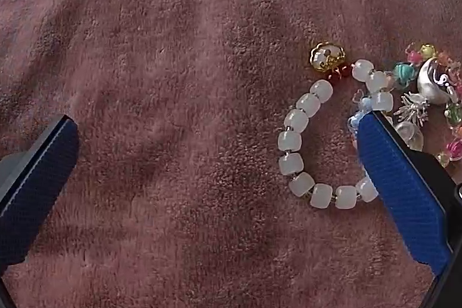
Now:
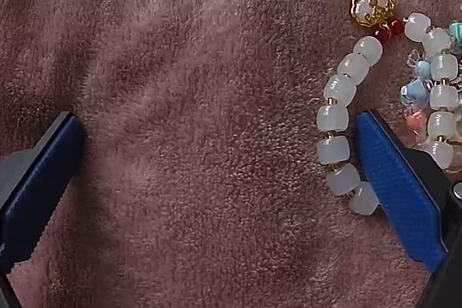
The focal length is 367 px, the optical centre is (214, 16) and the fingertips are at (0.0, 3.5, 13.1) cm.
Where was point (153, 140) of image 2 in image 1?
[162, 159]
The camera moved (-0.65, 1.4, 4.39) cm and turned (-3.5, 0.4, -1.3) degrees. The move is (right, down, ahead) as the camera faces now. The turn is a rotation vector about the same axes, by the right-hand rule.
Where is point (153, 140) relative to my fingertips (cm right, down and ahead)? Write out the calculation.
Match in image 1: (162, 159)
Lens distortion: too large to triangulate
Estimated depth ~ 10.3 cm
Right of the camera ~ -1.8 cm
Down from the camera ~ 3.7 cm
From the fingertips = (right, down, depth) - fingertips = (-1.8, 3.7, 10.3) - (0.0, 3.5, 13.1) = (-1.8, 0.2, -2.8) cm
Would the fingertips close on that exact spot? maybe
